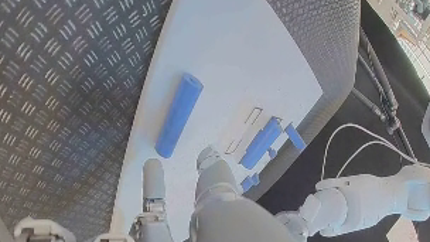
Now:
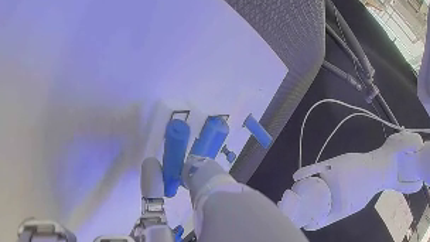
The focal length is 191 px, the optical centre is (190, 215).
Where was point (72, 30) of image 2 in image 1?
[223, 37]
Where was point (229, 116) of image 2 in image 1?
[276, 120]
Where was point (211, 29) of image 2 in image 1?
[282, 56]
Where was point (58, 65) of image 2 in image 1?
[210, 54]
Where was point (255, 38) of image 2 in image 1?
[304, 66]
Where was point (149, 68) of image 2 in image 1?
[246, 73]
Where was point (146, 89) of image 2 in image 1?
[240, 86]
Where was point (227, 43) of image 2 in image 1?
[288, 67]
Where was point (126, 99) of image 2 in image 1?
[230, 89]
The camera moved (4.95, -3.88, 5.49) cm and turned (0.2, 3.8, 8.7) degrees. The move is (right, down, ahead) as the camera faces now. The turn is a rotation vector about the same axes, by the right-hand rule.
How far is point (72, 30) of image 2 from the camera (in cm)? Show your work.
In image 1: (223, 37)
Lens distortion: too large to triangulate
Depth by eye ~ 5.5 cm
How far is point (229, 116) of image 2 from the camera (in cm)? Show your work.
In image 1: (276, 120)
Lens distortion: too large to triangulate
Depth by eye ~ 21.8 cm
